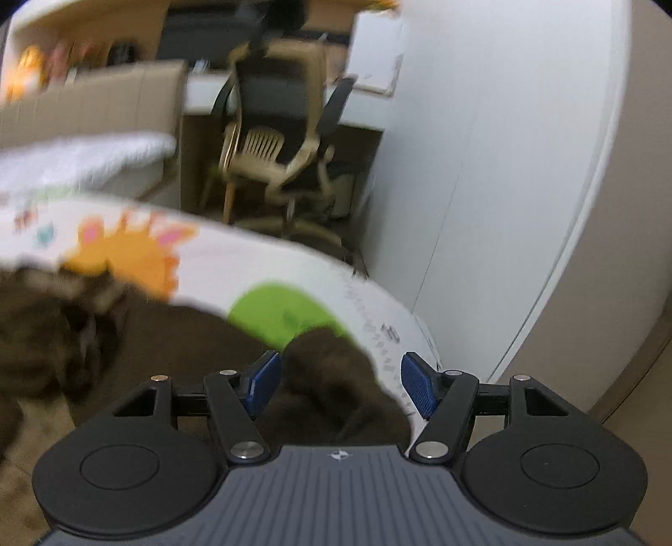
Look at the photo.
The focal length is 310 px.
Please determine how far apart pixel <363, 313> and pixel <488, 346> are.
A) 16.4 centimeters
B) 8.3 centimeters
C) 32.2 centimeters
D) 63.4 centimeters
C
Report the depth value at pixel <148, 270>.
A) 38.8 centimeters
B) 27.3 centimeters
B
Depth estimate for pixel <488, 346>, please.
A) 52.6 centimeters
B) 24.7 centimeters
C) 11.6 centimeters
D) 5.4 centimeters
A
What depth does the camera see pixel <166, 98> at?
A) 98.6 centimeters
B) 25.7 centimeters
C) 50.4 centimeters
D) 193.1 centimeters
A
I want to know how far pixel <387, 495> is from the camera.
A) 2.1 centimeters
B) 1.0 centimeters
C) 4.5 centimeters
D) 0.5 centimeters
C
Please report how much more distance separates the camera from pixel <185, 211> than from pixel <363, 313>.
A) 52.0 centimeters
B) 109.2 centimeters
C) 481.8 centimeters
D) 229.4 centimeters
B
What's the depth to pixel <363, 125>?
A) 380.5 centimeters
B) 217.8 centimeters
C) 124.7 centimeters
C
